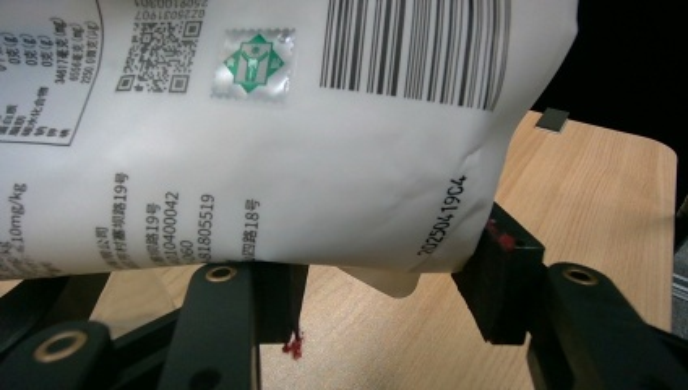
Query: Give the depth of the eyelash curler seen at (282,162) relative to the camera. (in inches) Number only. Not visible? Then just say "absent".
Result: absent
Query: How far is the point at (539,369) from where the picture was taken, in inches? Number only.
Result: 3
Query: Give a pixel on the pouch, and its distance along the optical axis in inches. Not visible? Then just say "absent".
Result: (284,161), 2 inches
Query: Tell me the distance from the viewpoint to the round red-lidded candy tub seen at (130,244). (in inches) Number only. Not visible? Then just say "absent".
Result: absent
